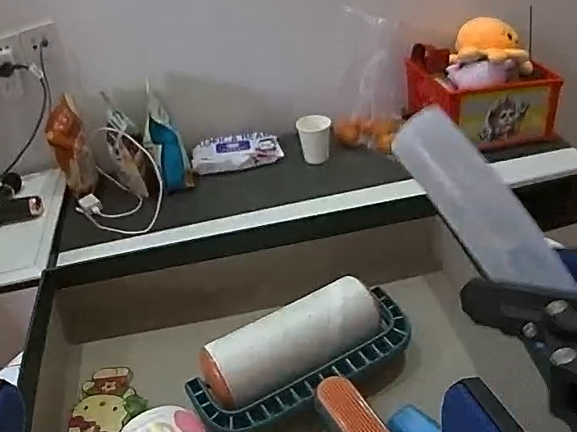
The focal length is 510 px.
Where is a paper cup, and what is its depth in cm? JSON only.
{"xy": [313, 140], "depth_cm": 102.4}
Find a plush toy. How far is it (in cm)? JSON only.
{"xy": [487, 39], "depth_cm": 92.0}
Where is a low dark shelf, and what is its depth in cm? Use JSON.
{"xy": [291, 189], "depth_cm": 99.0}
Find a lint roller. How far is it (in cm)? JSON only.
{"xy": [299, 345], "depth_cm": 26.7}
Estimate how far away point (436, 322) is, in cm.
30.5
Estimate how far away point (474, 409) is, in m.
0.093
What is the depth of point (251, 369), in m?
0.259
